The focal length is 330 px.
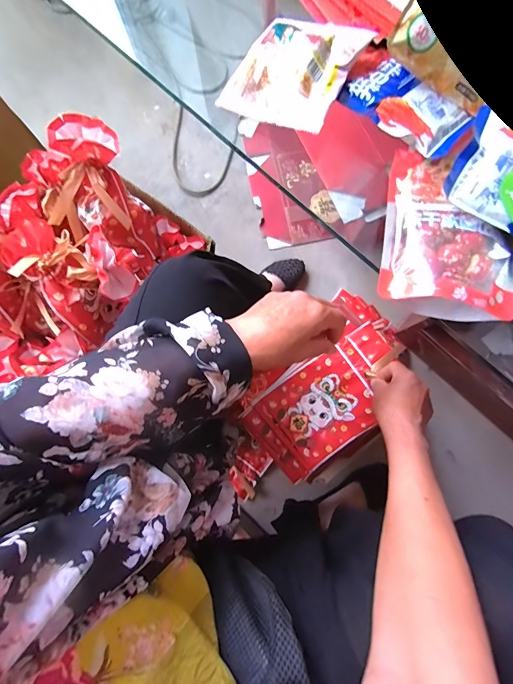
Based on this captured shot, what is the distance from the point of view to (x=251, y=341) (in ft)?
0.96

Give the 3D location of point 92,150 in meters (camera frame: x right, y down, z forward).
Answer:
(-0.199, -0.233, 0.401)

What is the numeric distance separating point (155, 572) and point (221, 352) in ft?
0.63

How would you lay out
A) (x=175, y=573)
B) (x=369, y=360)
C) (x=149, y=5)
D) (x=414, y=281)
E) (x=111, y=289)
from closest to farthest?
(x=414, y=281)
(x=175, y=573)
(x=111, y=289)
(x=369, y=360)
(x=149, y=5)

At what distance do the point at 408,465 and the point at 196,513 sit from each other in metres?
0.22

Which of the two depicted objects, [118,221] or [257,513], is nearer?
[118,221]

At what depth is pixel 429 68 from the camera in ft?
1.05

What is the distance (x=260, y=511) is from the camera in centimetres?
72.5

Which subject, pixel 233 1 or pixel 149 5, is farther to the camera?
pixel 233 1

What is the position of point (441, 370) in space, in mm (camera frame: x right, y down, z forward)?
(422, 66, 756)

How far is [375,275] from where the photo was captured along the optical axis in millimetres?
793

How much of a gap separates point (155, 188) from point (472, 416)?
960mm

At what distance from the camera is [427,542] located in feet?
0.89

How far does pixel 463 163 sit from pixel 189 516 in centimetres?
42.4

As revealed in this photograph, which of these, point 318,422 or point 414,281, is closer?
point 414,281

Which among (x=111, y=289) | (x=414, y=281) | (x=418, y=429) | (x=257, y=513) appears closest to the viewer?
(x=414, y=281)

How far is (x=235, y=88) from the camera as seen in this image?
355mm

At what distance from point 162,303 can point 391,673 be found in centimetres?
33.5

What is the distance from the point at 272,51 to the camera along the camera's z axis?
34.9 cm

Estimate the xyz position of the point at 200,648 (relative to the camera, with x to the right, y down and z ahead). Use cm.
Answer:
(-4.5, 24.7, 26.6)

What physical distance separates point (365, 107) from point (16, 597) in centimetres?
46.5

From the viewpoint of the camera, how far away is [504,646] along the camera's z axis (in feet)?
0.85

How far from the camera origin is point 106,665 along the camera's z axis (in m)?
0.22
